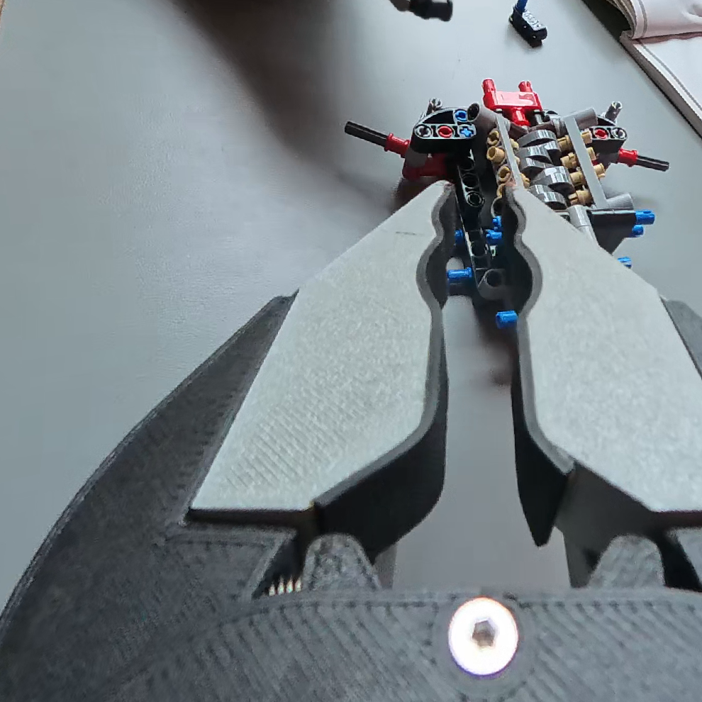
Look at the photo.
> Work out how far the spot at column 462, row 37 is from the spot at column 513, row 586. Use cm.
~23.2 cm
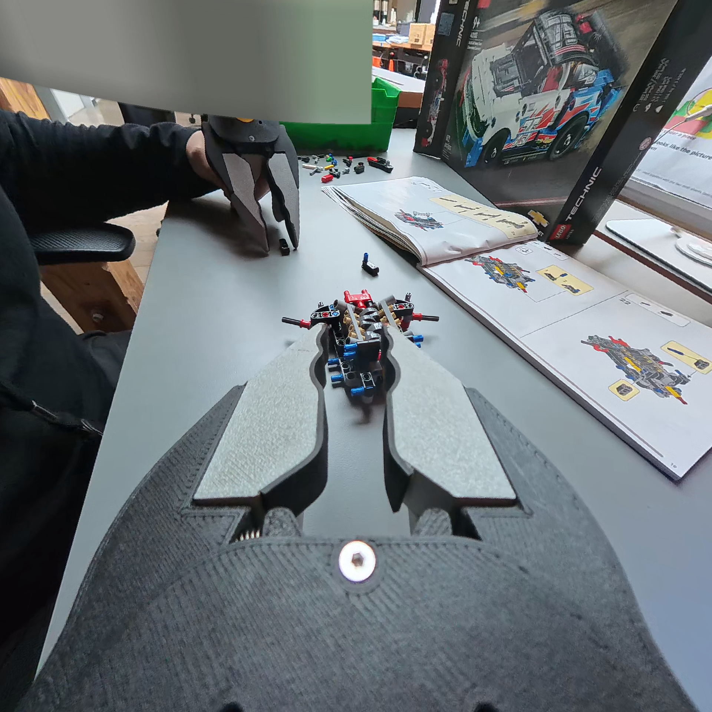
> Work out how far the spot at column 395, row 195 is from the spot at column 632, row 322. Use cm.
~35.8 cm
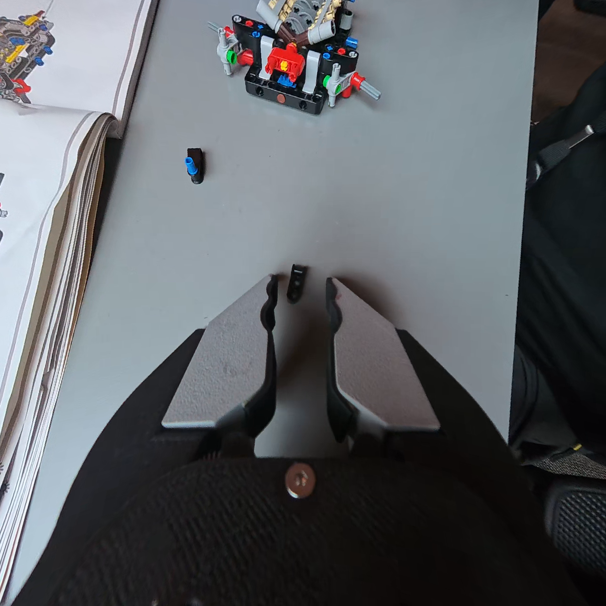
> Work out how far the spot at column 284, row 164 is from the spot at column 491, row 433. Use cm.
~17.9 cm
